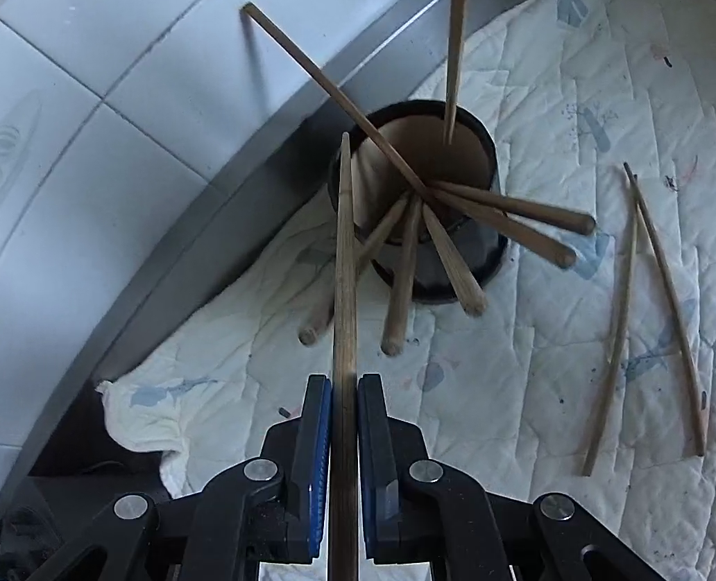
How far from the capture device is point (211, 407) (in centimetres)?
36.6

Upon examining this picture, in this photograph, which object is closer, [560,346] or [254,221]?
[560,346]

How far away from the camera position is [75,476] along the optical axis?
28.2 cm

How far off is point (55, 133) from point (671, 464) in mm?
458

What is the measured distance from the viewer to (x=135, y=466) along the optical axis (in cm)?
34.9

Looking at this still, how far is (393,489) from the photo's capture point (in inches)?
2.95

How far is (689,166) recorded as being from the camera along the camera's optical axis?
275 millimetres

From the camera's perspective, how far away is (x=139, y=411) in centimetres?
32.1

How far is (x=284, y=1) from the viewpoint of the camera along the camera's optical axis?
9.01 inches

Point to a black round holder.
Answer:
(479, 238)

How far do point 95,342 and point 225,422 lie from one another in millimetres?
135

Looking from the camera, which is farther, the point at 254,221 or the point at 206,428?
the point at 206,428

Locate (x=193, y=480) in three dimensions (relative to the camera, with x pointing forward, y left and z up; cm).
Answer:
(35.2, 15.2, -17.9)

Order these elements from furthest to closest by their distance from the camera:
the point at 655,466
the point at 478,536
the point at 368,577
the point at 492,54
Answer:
the point at 492,54 > the point at 368,577 > the point at 655,466 > the point at 478,536

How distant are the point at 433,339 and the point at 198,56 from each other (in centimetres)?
25.8

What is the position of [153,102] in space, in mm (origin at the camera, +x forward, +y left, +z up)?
(221, 125, 114)

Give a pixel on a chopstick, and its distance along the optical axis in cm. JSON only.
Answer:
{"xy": [345, 279], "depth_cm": 15.1}

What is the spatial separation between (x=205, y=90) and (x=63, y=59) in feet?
0.323

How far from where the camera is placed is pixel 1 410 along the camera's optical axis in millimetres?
268
